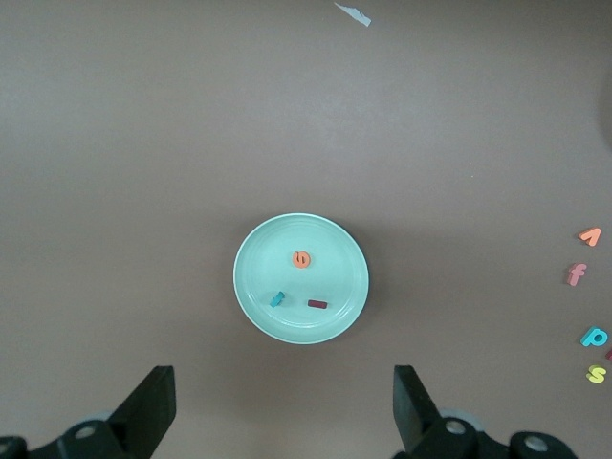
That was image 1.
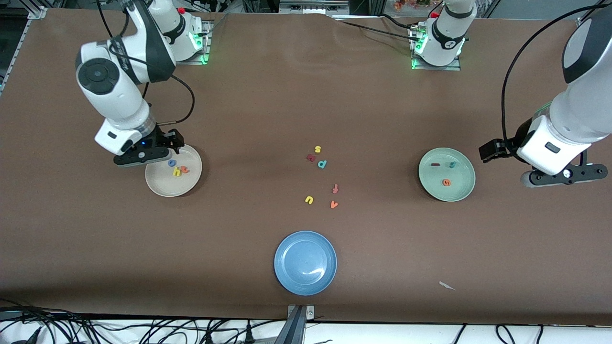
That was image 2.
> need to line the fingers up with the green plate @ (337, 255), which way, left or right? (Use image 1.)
right
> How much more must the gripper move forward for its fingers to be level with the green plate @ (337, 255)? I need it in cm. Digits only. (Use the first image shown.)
37.7
